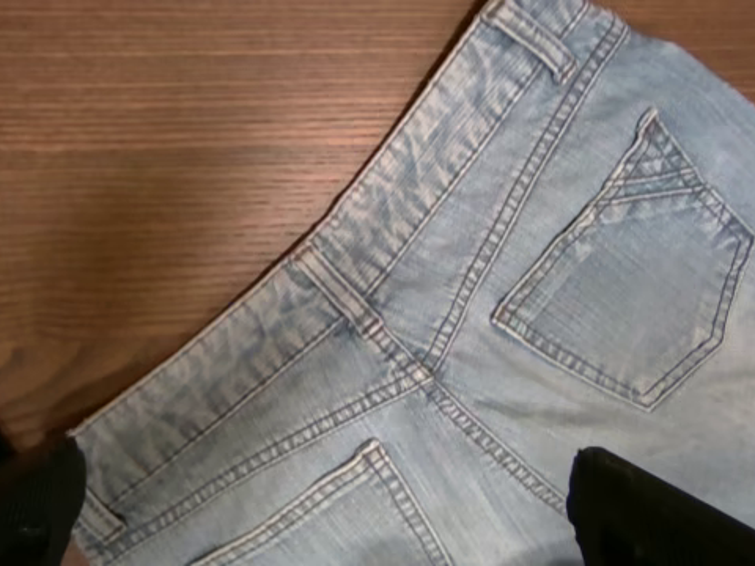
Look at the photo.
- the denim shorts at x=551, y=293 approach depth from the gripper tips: 178 mm
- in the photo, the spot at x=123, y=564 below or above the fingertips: below
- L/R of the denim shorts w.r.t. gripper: right
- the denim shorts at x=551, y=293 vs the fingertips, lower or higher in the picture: higher
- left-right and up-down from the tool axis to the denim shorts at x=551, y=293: 121 mm to the right / 55 mm down
